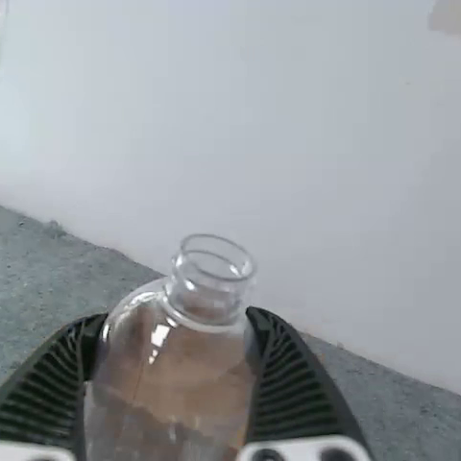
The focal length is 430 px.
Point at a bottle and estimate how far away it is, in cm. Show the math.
Pixel: (171, 384)
Edge pixels: (98, 347), (255, 347)
Span in pixels = 255 - 98 = 157 px
Actual span: about 4.2 cm
Distance = focal length * actual span / span in pixels = 430 * 4.2 / 157 = 11.5 cm
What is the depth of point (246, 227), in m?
0.549
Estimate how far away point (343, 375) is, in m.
0.493
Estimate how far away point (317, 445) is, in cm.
7.4
